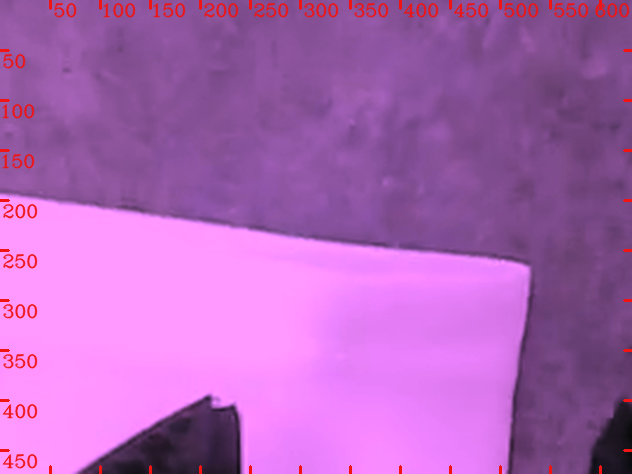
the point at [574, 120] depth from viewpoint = 135 millimeters
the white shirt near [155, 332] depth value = 145 millimeters
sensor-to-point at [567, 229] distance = 138 millimeters
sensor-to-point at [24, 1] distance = 134 millimeters
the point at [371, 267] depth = 141 millimeters
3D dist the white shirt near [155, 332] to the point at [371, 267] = 31 millimeters
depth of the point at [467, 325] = 143 millimeters
